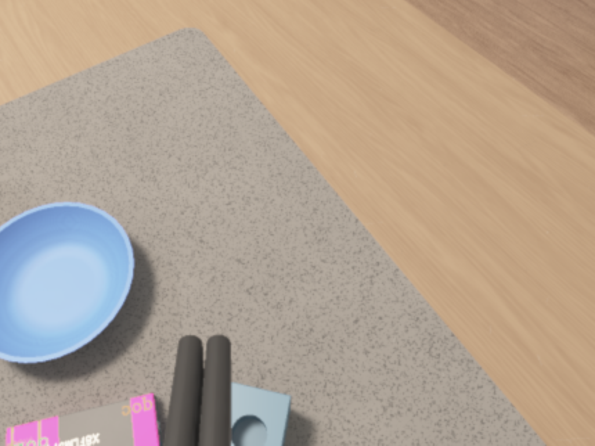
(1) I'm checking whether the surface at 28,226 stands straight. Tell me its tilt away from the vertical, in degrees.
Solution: 36
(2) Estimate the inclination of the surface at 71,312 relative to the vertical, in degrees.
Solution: 90
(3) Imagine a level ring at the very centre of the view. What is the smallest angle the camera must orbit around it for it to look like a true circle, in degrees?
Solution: 30
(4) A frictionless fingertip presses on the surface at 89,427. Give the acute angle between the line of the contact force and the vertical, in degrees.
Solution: 0
